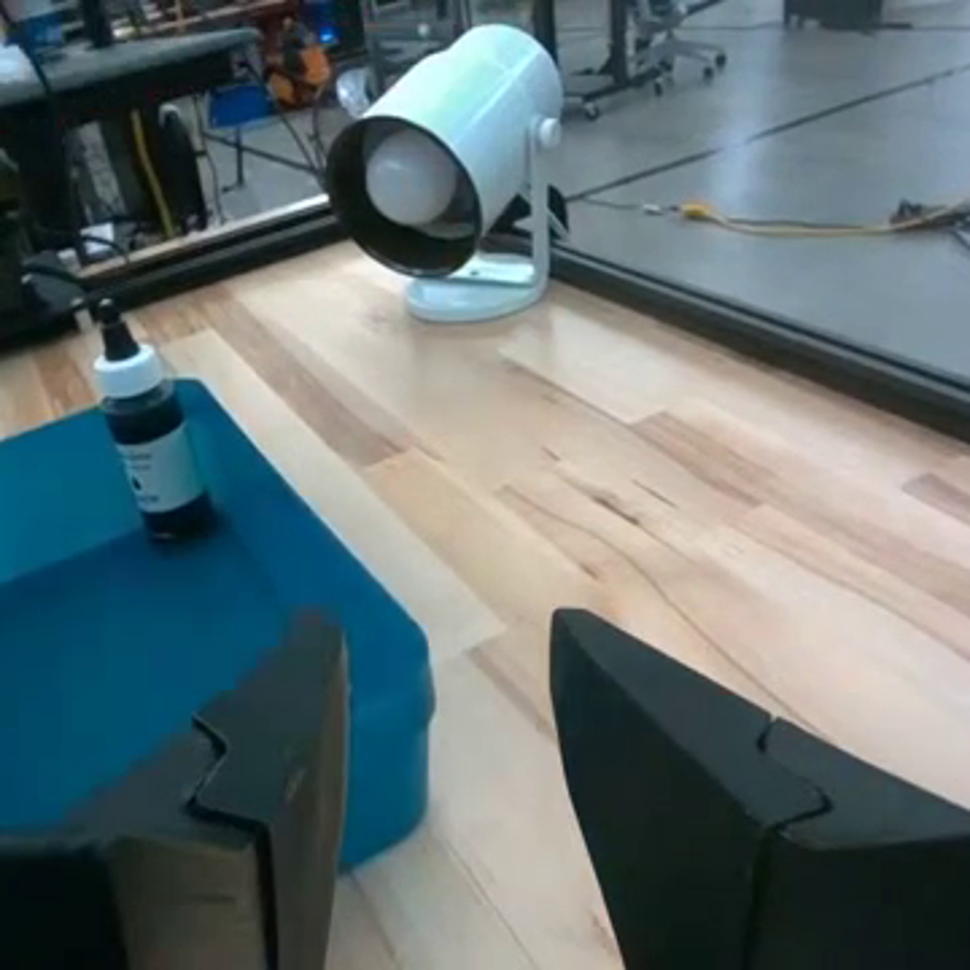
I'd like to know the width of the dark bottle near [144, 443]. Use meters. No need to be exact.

0.03

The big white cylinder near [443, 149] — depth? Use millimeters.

530

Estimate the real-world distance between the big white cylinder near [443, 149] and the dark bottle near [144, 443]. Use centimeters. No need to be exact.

27

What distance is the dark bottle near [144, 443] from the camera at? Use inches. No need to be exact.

16

